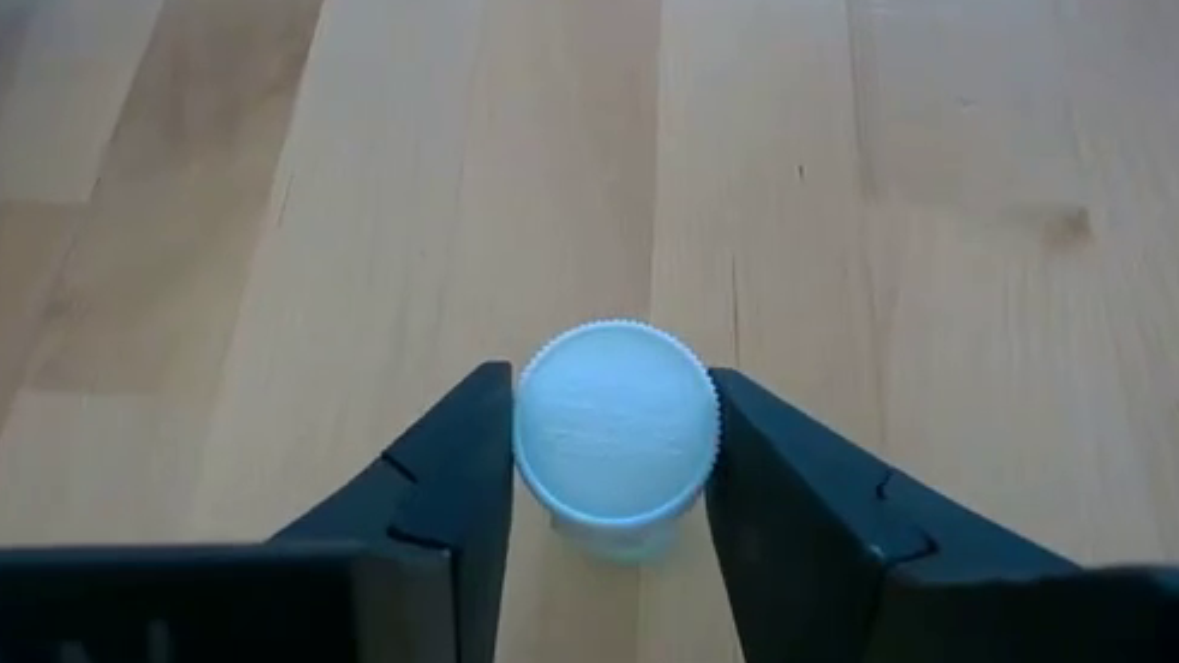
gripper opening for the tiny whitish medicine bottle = 27 mm
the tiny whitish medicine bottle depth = 96 mm
